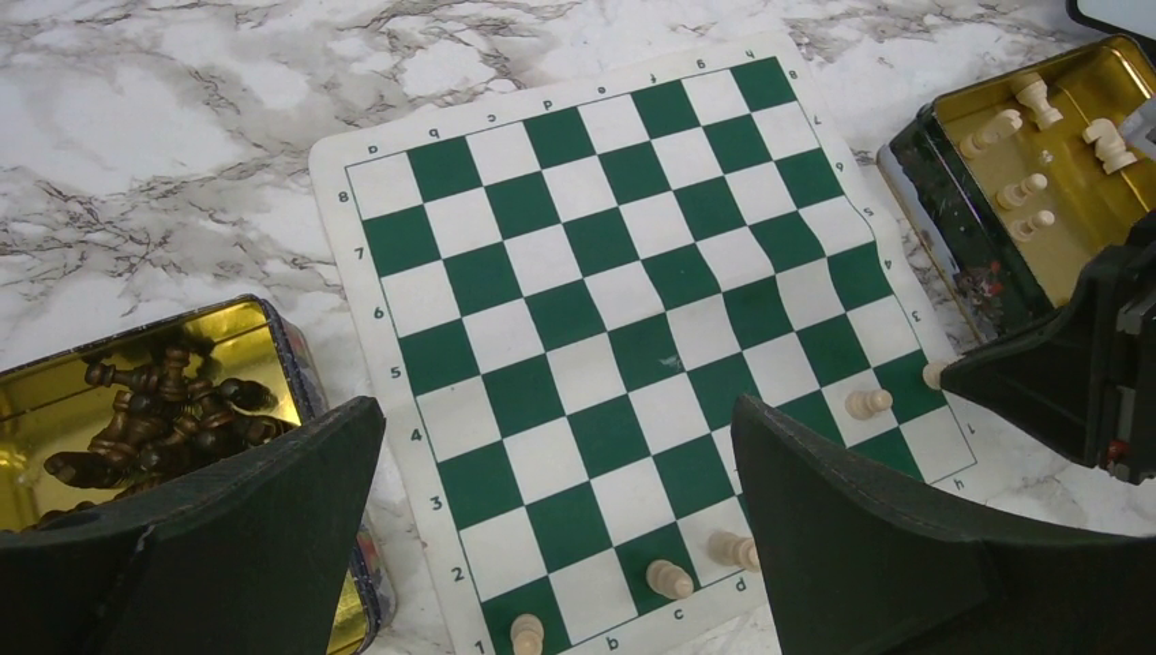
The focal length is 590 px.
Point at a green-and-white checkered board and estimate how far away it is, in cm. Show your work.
Pixel: (619, 259)
Opposite edges: (577, 82), (734, 615)
Size in pixels = √((734 - 577)² + (615 - 82)²) = 556 px
Actual size ≈ 33.1 cm
Distance = focal length · actual size / size in pixels = 590 · 33.1 / 556 = 35.1 cm
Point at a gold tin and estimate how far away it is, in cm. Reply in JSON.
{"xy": [53, 410], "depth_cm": 29.2}
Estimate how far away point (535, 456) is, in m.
0.319
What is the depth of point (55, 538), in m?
0.061
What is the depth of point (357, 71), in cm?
36.7
